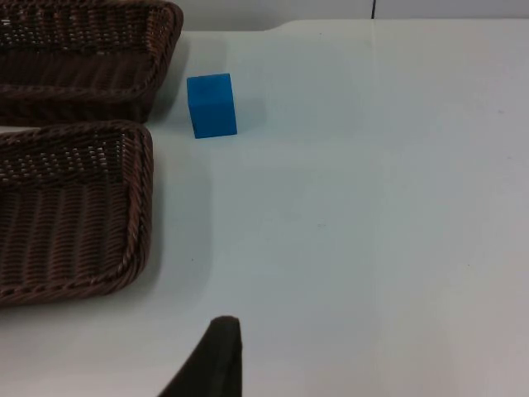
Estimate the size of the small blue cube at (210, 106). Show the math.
Real size ≈ 6.7 cm
Edge pixels: (207, 75), (214, 136)
Apparent size = √((214 − 207)² + (136 − 75)²) = 61 px
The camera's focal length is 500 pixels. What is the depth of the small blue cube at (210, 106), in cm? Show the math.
Distance from the camera = focal length × real size ÷ apparent size = 500 × 6.7 ÷ 61 = 54.9 cm
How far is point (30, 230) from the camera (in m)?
0.485
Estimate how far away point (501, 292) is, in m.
0.430
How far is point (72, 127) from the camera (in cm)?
49.8
